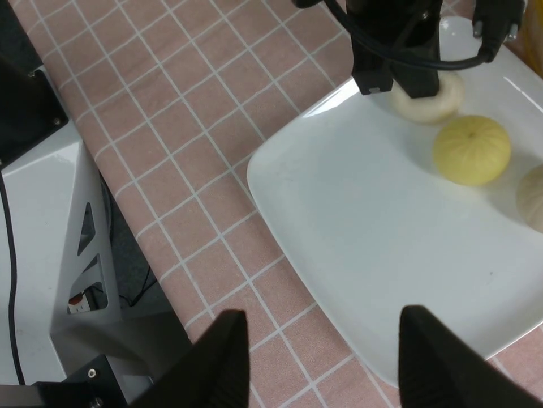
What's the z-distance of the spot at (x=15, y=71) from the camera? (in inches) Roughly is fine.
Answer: 20 in
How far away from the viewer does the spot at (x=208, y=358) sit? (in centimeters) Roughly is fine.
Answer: 9 cm
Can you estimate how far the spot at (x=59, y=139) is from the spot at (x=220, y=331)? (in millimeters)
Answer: 494 mm
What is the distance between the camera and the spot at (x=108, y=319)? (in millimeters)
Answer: 684 mm
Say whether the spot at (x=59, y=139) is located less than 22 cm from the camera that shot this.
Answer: nope
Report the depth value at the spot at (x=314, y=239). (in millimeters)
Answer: 420 mm
